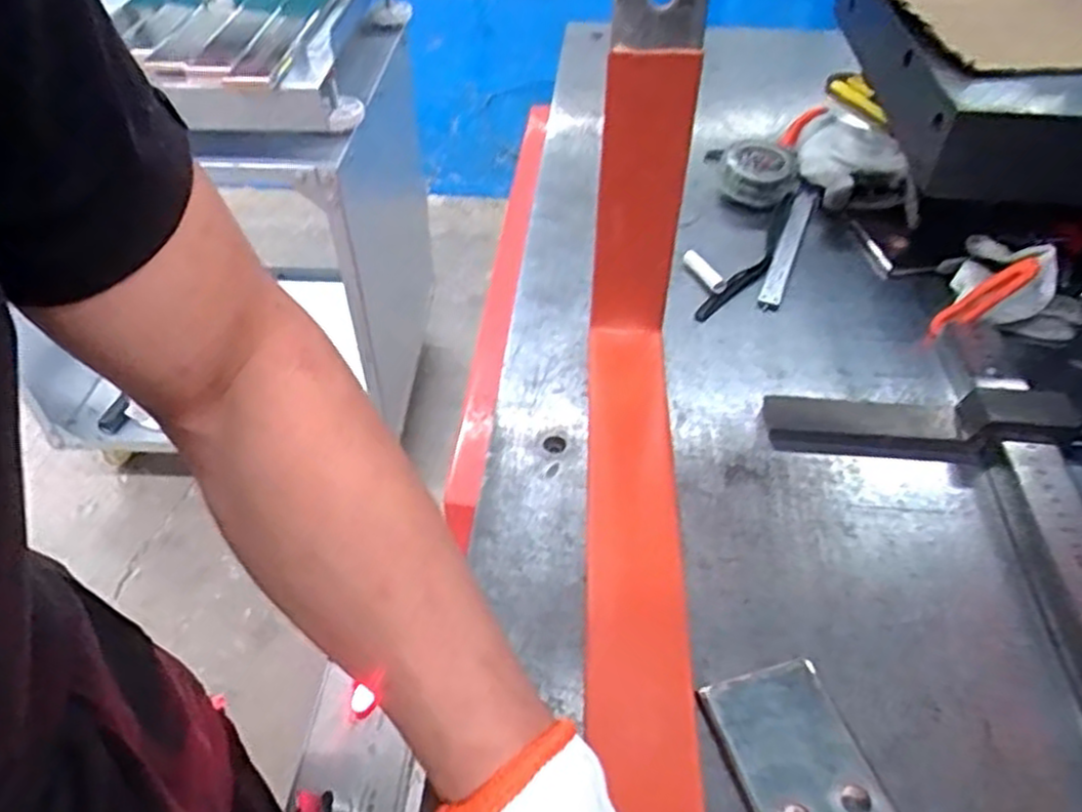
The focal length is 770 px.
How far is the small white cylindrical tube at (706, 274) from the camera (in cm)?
58.0
